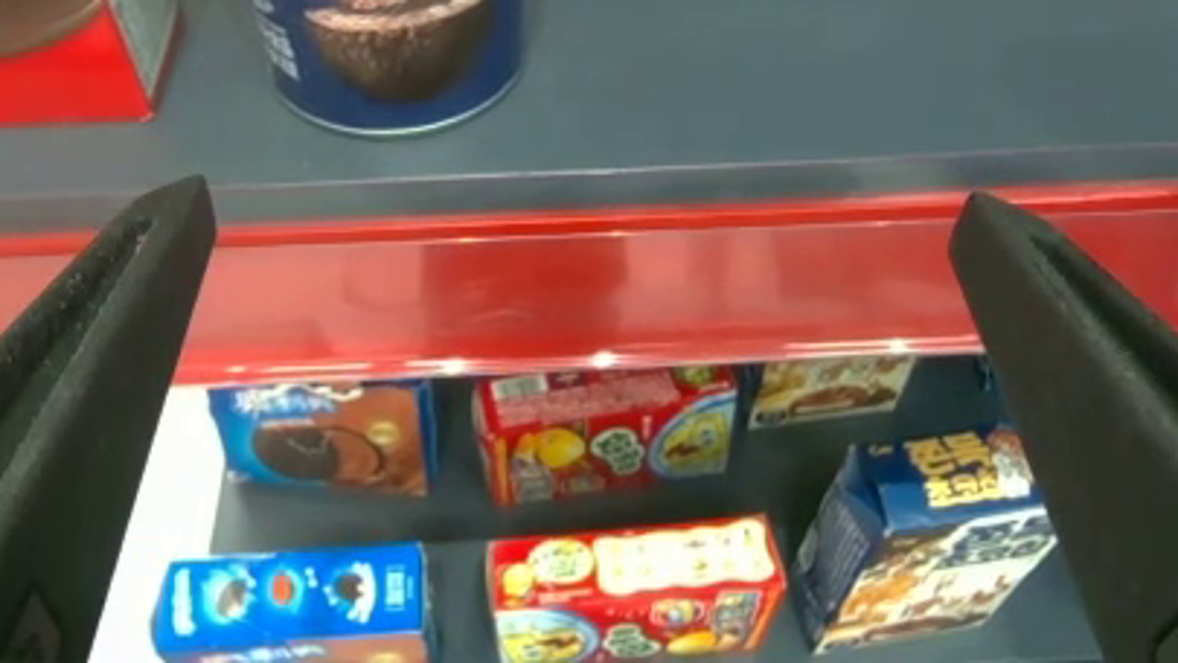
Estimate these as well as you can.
[request] At what distance from the camera does the red box seen at <638, 594> appear?
[reply] 18.7 inches
